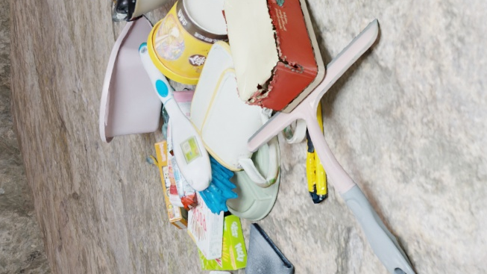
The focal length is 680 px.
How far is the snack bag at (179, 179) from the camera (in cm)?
110.9
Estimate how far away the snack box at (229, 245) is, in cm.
114.8
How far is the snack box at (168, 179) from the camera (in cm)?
126.6
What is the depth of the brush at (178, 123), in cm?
105.3
